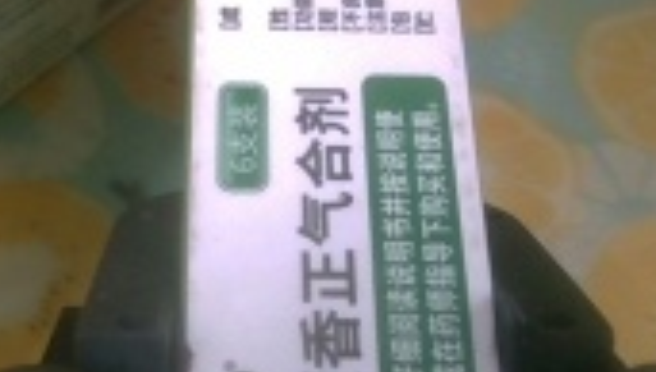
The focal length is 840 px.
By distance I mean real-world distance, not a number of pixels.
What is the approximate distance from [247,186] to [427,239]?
0.053 ft

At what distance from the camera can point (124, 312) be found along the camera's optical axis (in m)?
0.069

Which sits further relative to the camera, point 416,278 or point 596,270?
point 596,270

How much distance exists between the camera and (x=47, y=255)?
164 millimetres

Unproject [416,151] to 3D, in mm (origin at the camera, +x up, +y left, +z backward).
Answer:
(3, -8, -76)

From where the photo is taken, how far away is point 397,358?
0.069 metres

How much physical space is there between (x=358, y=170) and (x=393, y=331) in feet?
0.048

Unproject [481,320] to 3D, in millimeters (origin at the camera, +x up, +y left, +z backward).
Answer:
(-11, -13, -71)

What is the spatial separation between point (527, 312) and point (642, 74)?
168mm

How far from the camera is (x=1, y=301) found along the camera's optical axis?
0.158 metres

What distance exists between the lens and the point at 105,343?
0.066 meters

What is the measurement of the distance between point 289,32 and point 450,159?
0.063ft

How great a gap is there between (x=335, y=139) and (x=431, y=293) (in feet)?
0.053

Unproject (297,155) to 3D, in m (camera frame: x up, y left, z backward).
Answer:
(0.003, 0.003, -0.075)

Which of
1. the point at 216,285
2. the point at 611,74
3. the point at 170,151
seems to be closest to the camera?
the point at 216,285

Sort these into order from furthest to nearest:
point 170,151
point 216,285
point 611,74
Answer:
1. point 611,74
2. point 170,151
3. point 216,285

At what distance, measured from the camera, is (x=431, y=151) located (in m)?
0.077

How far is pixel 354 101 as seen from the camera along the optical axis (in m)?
0.078

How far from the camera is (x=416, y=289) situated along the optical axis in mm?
71

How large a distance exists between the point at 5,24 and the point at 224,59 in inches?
3.64

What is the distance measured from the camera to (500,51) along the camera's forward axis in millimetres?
215

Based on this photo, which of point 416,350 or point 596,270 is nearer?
point 416,350

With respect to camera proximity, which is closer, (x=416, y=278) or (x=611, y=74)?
(x=416, y=278)
